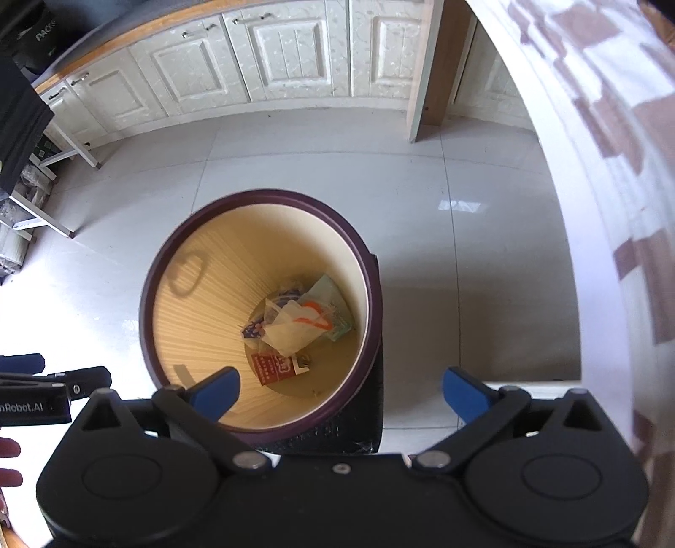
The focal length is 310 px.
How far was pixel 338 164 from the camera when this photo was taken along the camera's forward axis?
0.889 metres

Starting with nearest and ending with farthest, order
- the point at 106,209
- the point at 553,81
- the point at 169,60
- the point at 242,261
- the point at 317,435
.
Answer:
the point at 553,81
the point at 242,261
the point at 317,435
the point at 169,60
the point at 106,209

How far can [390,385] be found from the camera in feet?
2.375

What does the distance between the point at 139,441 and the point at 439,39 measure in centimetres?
85.0

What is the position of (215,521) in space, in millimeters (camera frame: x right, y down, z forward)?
(-21, 37, 38)

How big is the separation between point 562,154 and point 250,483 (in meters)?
0.198

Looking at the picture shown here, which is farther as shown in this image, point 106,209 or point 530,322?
point 106,209

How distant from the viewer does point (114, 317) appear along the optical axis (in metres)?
0.794

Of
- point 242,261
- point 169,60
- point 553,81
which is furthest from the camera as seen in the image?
point 169,60

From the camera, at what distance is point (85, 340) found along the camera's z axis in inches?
30.64

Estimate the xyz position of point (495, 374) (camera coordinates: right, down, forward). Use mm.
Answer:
(384, 208, 718)

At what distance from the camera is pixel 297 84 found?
841mm

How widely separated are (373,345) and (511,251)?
72.2 centimetres

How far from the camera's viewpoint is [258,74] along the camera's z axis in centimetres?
78.9

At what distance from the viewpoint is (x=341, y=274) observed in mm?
401

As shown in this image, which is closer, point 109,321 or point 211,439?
point 211,439

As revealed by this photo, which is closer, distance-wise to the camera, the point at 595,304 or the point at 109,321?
the point at 595,304

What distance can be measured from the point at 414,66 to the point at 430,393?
91.8 cm

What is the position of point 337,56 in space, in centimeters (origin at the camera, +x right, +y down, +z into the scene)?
(-2.1, -69.1, 72.6)

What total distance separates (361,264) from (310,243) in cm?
11.1

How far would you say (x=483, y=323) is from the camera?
75.3 centimetres

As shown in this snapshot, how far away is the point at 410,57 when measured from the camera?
712mm

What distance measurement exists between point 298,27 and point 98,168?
3.324 feet
